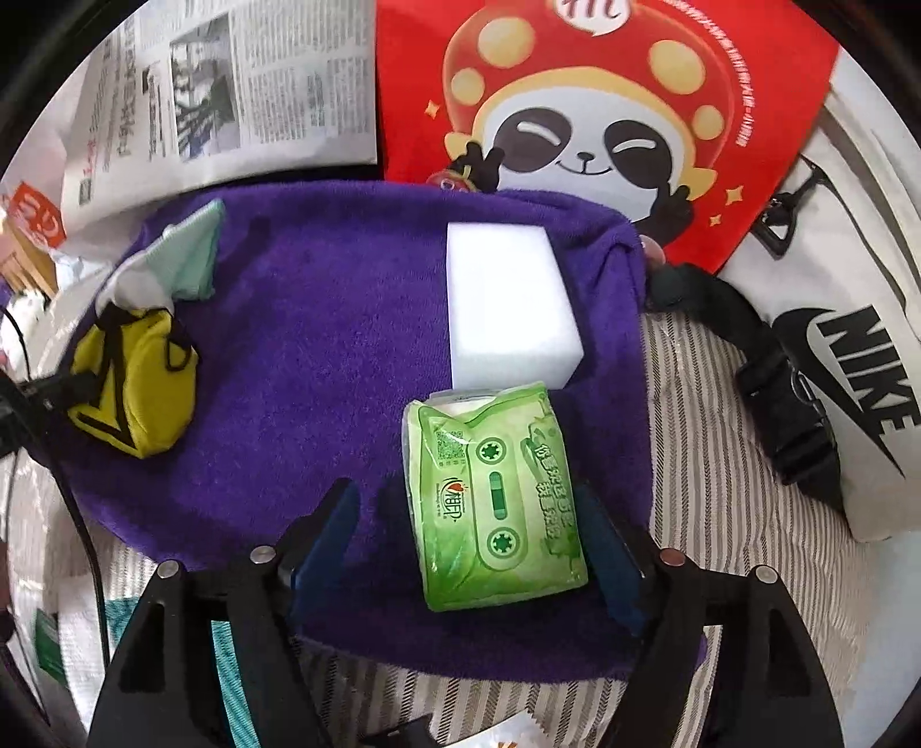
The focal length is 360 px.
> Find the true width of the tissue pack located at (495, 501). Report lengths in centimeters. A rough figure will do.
5 centimeters
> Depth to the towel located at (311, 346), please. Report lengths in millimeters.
159 millimeters
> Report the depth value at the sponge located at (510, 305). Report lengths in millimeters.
137 millimeters
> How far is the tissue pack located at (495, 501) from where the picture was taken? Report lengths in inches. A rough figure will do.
4 inches
